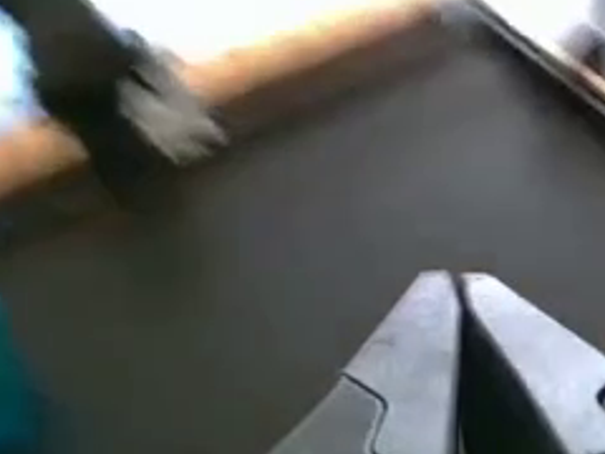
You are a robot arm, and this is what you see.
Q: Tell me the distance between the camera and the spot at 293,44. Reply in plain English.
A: The spot at 293,44 sits 81.4 cm from the camera.
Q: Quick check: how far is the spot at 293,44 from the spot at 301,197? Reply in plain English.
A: A string stretched from the spot at 293,44 to the spot at 301,197 would measure 20.6 cm.
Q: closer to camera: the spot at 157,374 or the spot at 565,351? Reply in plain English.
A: Of the spot at 157,374 and the spot at 565,351, the lower depth value goes to the spot at 565,351.
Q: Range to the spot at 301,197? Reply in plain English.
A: The camera depth at the spot at 301,197 is 68.3 cm.
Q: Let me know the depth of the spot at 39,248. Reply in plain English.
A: Along the camera's viewing axis, the spot at 39,248 is 70.2 cm out.
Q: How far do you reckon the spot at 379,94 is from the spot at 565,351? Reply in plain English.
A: The segment joining the spot at 379,94 and the spot at 565,351 has a length of 69.2 cm.
